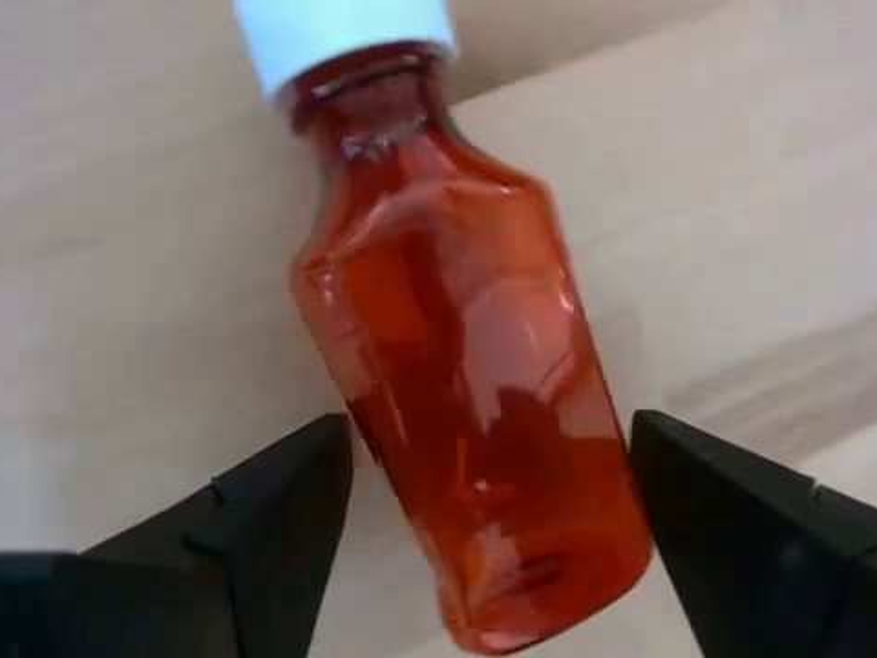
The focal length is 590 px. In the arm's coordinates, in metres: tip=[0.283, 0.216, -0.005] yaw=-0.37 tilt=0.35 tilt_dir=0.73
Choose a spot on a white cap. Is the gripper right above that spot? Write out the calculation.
White cap: at (346, 31)
Where the gripper would land: (486, 434)
Error right in the image: about -0.026 m
Error up in the image: about 0.061 m
Image right, in the arm's axes = (cos(yaw), sin(yaw)) = (cos(-0.37), sin(-0.37)) = (0.932, -0.362)
Image up, in the arm's axes = (-sin(yaw), cos(yaw)) = (0.362, 0.932)
Move = error right * image right + error up * image up = -0.026 * (0.932, -0.362) + 0.061 * (0.362, 0.932) = (-0.002, 0.066) m
Goal = tip + move = (0.283, 0.216) + (-0.002, 0.066) = (0.281, 0.282) m
Length of the move = sqrt((-0.002)^2 + 0.066^2) = 0.066 m
Lined up (within 0.02 m)? 0.066 >= 0.02, so no
